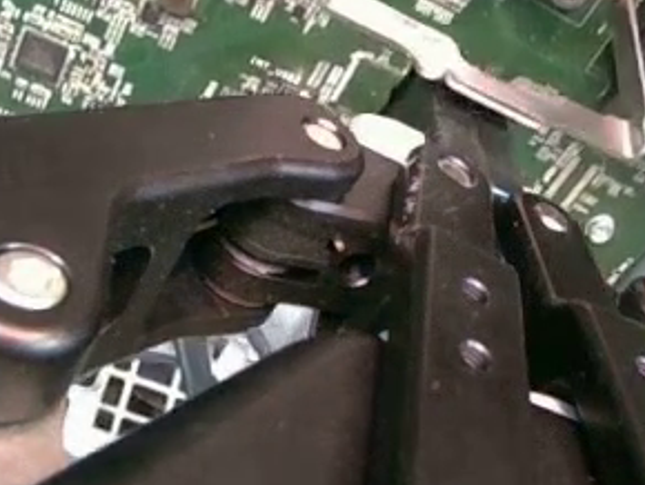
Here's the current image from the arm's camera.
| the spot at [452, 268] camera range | 3.7 inches. |
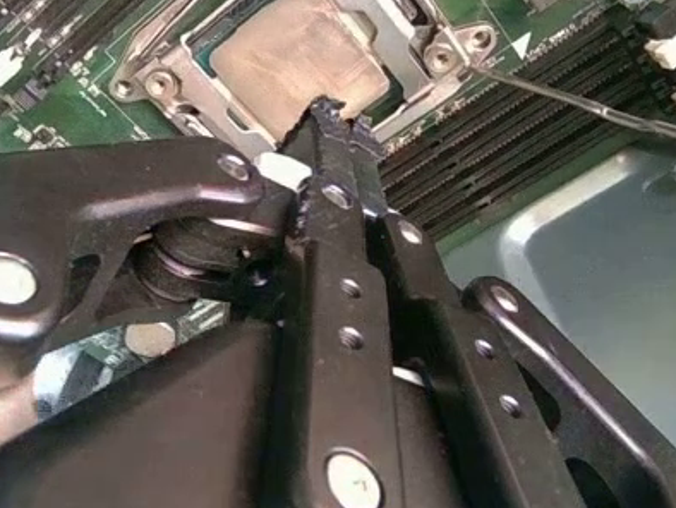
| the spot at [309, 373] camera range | 2.9 inches. |
